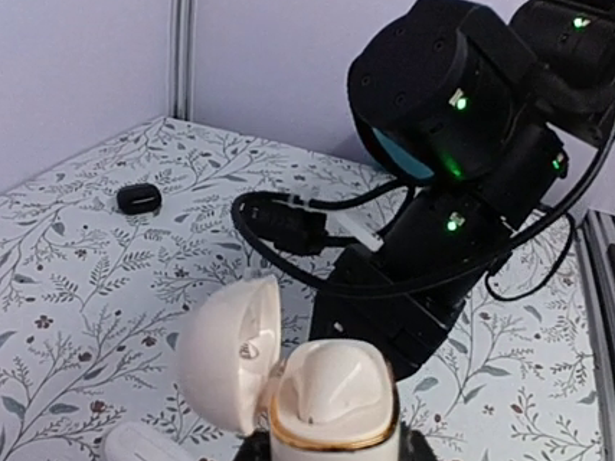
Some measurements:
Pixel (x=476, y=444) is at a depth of 0.325m.
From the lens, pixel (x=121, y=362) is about 0.363m away.
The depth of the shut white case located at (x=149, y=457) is 0.270m.
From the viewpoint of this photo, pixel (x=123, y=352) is 0.372m away.
